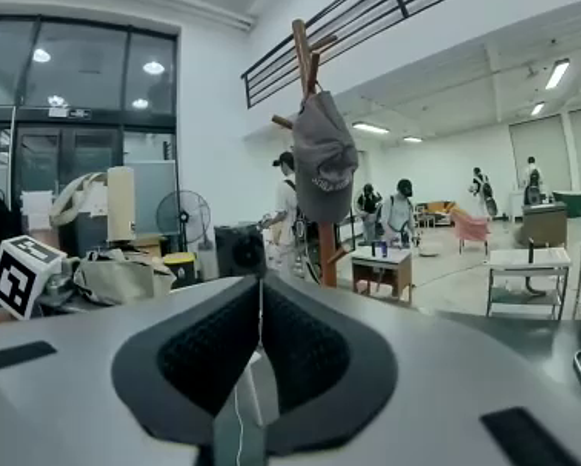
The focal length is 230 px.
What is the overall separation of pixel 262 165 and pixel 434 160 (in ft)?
16.35

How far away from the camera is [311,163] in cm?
37.2

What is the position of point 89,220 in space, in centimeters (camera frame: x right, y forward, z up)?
(-280.3, 263.0, 0.6)

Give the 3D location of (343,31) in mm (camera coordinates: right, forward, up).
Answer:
(722, 2090, 2360)

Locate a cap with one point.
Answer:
(323,156)

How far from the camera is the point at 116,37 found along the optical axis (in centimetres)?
231.0

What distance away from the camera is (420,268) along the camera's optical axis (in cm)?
365.1

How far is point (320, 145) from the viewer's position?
36.8 cm

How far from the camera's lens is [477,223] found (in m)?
3.91

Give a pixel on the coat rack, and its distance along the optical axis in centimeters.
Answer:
(305,62), 40.9 centimeters

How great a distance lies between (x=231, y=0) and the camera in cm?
286.1

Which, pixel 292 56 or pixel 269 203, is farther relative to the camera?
pixel 269 203

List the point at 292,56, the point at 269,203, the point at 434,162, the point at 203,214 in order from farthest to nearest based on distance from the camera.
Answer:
the point at 434,162 → the point at 269,203 → the point at 203,214 → the point at 292,56

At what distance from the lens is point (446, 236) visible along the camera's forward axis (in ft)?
16.52

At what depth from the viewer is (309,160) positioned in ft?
1.22

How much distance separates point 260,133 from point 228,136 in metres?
0.59

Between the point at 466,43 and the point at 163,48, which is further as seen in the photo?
the point at 163,48

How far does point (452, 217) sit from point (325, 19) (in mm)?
4272

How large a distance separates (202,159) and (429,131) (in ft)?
18.37
